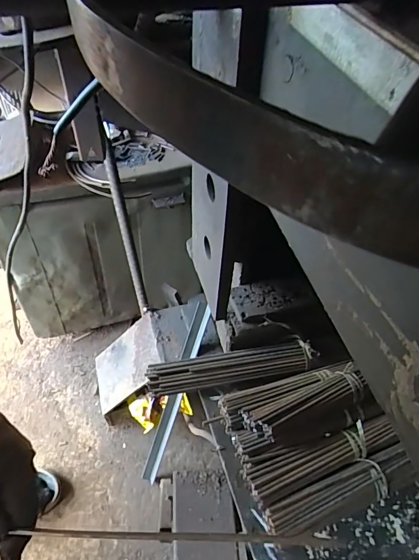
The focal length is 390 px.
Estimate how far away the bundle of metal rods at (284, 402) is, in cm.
58.8
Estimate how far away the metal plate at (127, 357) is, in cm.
92.3
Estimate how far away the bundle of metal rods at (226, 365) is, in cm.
63.3
